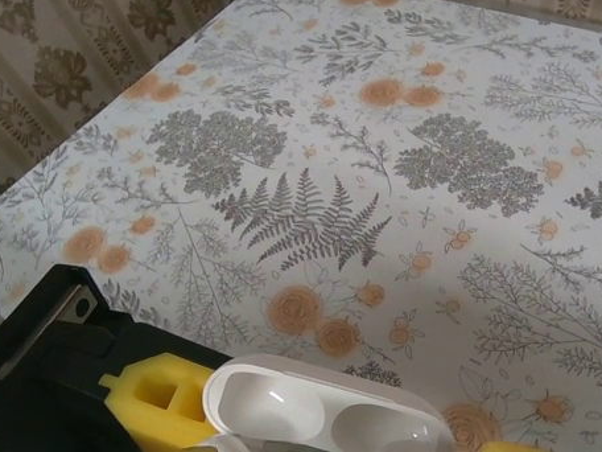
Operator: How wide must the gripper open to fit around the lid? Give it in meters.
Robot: About 0.018 m across.
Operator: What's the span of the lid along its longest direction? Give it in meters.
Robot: I make the lid about 0.059 m.
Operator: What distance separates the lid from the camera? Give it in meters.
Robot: Depth: 0.124 m.
